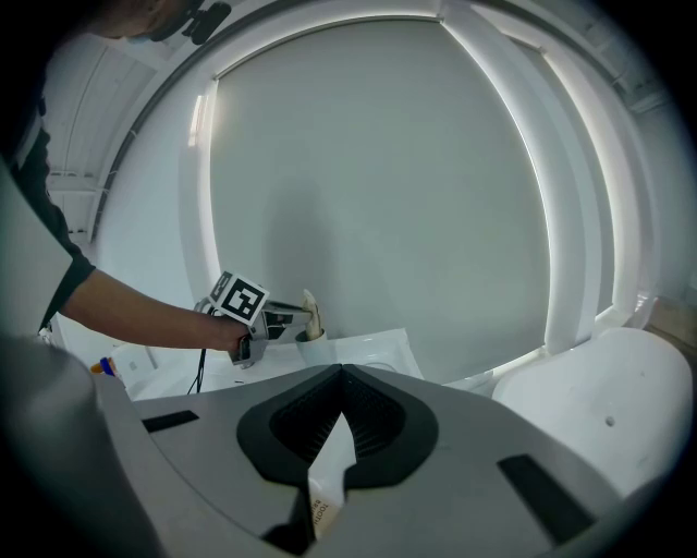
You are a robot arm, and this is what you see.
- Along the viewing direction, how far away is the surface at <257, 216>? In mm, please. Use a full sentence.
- The surface at <257, 216> has a depth from the camera of 570 millimetres.
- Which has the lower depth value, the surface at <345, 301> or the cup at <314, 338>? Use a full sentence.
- Between the surface at <345, 301> and the cup at <314, 338>, the lens is nearest to the cup at <314, 338>.
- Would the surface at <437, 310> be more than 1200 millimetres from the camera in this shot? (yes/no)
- No
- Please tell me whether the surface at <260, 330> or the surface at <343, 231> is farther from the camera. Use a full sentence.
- Of the surface at <260, 330> and the surface at <343, 231>, the camera is farther from the surface at <343, 231>.
